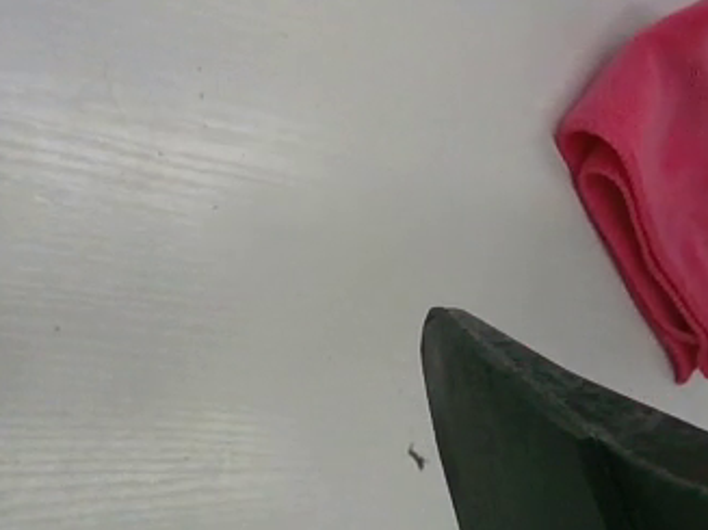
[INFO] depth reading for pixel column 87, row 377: 9.2 inches
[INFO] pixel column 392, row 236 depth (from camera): 12.1 inches
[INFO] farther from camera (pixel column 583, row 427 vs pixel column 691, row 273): pixel column 691, row 273
